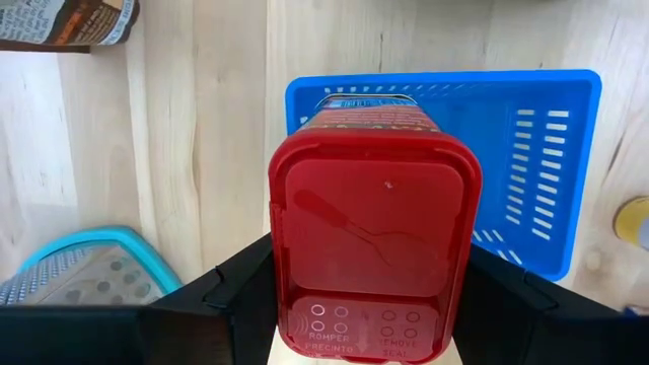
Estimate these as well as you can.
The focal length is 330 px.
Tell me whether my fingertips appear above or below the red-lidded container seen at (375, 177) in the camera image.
In the camera image, the fingertips are below the red-lidded container seen at (375, 177).

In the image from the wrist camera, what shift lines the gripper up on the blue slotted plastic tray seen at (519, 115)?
The offset is 11.1 cm right and 2.7 cm up.

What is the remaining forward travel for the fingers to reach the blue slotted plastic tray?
It's 11.3 cm.

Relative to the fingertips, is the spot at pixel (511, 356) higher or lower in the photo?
The spot at pixel (511, 356) is lower in the photo.

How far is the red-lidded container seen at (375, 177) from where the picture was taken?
Its depth is about 7.0 cm.

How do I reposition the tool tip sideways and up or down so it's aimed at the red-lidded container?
0.0 cm right and 3.3 cm up to line up with the red-lidded container.

